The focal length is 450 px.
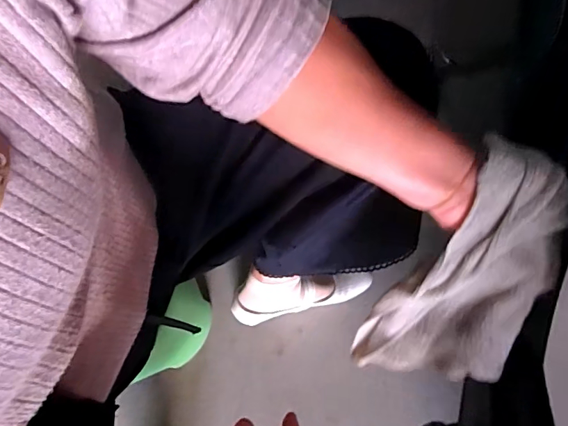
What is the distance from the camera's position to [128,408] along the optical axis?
724mm

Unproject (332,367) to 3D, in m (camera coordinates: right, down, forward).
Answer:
(0.078, 0.250, 0.715)

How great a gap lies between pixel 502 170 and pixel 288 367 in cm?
50.2

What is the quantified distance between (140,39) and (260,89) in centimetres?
8.8

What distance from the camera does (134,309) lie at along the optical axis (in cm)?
35.0

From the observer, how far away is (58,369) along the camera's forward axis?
256 millimetres

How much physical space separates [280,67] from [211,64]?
0.142 feet

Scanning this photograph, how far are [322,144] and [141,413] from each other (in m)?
0.603

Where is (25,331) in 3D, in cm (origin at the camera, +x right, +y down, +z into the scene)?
(-12.6, 5.7, 21.2)

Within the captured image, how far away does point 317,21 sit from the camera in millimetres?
289

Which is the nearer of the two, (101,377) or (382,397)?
(101,377)

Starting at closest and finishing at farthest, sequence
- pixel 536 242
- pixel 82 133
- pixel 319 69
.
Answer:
pixel 82 133, pixel 319 69, pixel 536 242

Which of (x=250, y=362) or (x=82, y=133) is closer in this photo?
(x=82, y=133)

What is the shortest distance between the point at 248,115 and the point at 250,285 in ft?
1.194

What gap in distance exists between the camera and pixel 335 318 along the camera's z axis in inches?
28.53

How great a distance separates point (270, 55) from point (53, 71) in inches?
5.37

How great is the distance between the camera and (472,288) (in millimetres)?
419

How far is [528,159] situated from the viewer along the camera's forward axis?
35.0 centimetres

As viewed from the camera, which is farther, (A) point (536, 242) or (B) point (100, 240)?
(A) point (536, 242)

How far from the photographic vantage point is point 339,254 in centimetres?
53.8

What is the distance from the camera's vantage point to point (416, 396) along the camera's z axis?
0.680m

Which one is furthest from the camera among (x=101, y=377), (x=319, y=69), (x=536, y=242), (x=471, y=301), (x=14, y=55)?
(x=471, y=301)

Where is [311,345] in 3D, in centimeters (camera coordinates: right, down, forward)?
(4.5, 21.7, 72.6)
